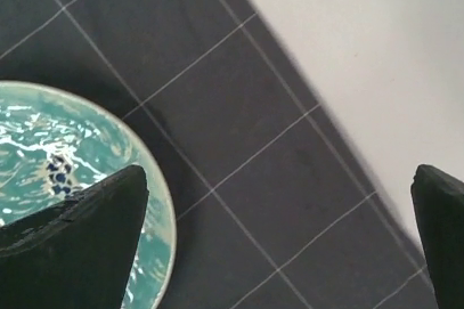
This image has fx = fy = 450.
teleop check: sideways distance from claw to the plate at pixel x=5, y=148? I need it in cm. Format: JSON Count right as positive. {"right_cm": -19.4}
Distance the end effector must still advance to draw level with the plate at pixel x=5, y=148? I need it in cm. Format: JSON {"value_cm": 10.1}
